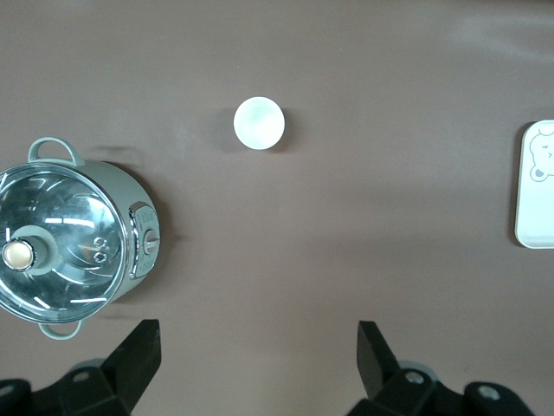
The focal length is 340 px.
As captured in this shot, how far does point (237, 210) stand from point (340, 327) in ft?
0.956

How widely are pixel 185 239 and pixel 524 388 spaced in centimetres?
69.8

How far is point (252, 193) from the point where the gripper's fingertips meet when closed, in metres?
0.450

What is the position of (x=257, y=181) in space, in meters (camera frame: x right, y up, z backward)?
(-0.040, 0.054, -0.600)

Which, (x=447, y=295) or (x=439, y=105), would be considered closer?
(x=439, y=105)

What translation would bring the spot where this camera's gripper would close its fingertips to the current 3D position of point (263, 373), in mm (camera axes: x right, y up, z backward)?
(-21, -251, -482)

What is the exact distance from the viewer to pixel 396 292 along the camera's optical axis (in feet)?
2.026

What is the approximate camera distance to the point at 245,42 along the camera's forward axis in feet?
1.867

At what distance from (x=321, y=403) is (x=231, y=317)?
0.805 ft

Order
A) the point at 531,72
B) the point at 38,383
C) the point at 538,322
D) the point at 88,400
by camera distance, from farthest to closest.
the point at 38,383, the point at 538,322, the point at 531,72, the point at 88,400

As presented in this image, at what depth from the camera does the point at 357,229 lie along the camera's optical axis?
23.82 inches

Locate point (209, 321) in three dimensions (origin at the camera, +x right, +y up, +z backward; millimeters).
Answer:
(-133, -209, -637)

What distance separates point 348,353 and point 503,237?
0.353 m

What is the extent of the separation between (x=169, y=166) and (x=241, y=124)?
176 mm

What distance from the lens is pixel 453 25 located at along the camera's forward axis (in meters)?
0.555

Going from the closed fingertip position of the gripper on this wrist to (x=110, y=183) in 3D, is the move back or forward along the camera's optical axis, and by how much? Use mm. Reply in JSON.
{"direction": "forward", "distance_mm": 340}

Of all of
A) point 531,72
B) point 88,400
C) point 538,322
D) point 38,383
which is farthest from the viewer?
point 38,383

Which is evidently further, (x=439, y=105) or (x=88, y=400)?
(x=439, y=105)

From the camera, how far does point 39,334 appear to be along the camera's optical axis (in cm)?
65.2

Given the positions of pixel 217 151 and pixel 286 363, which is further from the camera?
pixel 286 363

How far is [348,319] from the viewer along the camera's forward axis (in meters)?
0.627

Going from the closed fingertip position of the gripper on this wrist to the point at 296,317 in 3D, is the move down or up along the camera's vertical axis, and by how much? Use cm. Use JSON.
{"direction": "down", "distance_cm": 13.6}

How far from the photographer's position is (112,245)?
54.5 centimetres

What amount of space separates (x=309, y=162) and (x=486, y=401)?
1.707 feet

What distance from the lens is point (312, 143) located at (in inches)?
23.15

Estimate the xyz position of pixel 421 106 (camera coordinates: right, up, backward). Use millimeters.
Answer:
(244, 181, -573)

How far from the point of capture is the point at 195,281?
628 millimetres
